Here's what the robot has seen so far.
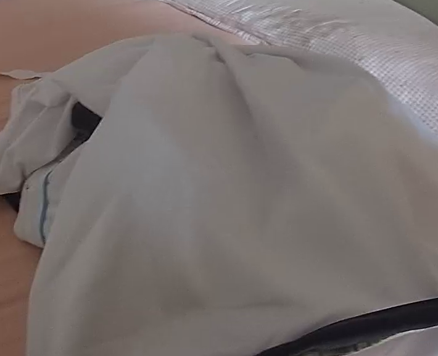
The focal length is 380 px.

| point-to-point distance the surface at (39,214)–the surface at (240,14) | 44.0 cm. |
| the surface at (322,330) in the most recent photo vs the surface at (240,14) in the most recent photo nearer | The surface at (322,330) in the most recent photo. |
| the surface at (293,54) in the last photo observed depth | 23.0 cm. |
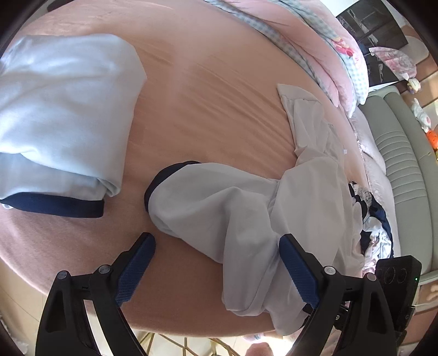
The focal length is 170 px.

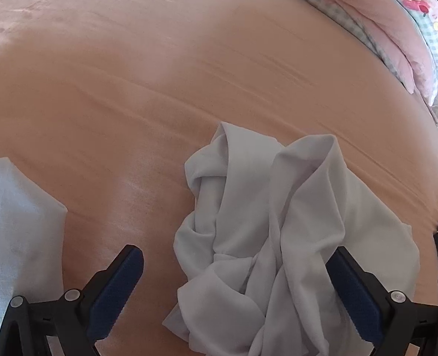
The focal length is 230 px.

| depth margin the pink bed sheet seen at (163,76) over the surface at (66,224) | 7.5 cm. |
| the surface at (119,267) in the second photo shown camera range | 6.8 cm. |
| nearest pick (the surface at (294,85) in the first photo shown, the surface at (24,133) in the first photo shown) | The surface at (294,85) in the first photo shown. |
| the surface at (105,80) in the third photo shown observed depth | 18.3 cm. |
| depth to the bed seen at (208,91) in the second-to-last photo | 18.8 cm. |
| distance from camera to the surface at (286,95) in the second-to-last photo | 28.2 cm. |
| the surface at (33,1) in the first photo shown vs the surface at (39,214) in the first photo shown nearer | The surface at (39,214) in the first photo shown. |
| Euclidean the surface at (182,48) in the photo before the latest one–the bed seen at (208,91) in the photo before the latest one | 11.1 cm. |
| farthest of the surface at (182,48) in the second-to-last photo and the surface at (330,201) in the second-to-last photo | The surface at (182,48) in the second-to-last photo. |
